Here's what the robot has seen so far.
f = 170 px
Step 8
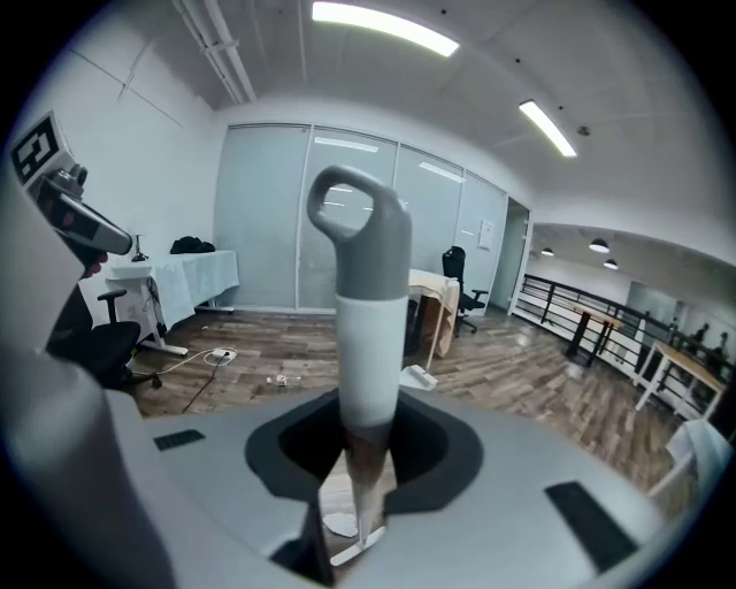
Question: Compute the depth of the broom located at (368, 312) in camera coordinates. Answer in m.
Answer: 0.07 m

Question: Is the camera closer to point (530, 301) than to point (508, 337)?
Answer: no

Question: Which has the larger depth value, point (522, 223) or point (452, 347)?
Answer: point (522, 223)

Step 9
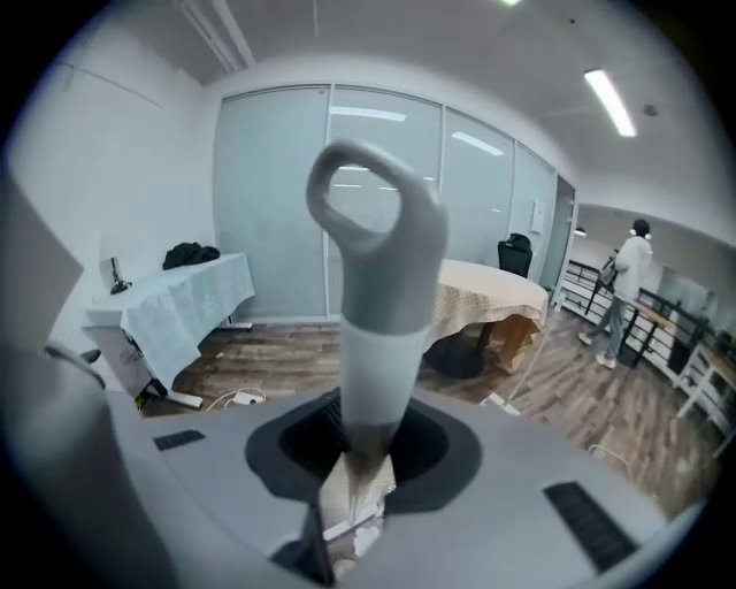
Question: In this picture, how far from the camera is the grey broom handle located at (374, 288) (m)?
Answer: 0.07 m

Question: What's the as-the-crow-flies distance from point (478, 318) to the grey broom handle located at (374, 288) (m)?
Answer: 0.87 m

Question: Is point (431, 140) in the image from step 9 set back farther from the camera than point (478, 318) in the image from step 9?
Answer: yes

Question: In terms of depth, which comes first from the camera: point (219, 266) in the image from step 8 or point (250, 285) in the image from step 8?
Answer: point (219, 266) in the image from step 8

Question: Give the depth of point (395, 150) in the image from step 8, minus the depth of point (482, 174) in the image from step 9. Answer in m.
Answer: 0.34 m

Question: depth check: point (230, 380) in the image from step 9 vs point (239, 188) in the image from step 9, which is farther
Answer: point (239, 188) in the image from step 9

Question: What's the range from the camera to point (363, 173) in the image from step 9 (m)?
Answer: 1.33 m

